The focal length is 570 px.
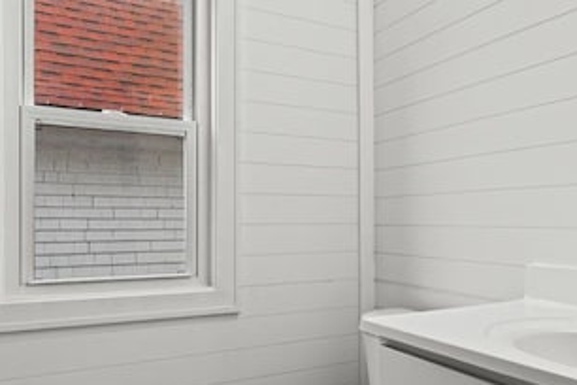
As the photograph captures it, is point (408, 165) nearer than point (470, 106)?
No

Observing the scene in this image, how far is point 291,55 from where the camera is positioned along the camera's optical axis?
2.17m

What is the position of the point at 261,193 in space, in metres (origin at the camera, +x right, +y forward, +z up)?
(-0.09, 2.09, -0.01)

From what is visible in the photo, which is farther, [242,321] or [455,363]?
[242,321]

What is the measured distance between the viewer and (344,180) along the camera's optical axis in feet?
7.35

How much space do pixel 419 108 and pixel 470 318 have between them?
100cm

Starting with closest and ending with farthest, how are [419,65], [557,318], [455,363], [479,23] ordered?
[455,363]
[557,318]
[479,23]
[419,65]

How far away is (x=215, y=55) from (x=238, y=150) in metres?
0.33

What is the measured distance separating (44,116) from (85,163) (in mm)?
183

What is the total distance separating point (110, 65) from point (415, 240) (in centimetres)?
118

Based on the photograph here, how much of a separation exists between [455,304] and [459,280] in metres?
0.08

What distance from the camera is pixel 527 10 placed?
1515mm

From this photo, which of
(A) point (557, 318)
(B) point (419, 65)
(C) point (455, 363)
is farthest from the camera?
(B) point (419, 65)

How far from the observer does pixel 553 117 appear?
4.65ft

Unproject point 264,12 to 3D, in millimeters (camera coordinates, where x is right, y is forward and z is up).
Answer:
(-71, 2136, 643)

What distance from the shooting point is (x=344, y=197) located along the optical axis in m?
2.23

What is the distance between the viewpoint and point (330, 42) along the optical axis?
2247 millimetres

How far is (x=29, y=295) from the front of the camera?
1.84 metres

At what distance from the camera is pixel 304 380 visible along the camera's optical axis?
6.96 ft

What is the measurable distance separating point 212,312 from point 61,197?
1.96 ft

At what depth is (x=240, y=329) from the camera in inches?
80.3

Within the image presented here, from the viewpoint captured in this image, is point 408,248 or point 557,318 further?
point 408,248

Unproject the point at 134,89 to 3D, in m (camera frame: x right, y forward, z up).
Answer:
(-0.50, 2.05, 0.34)
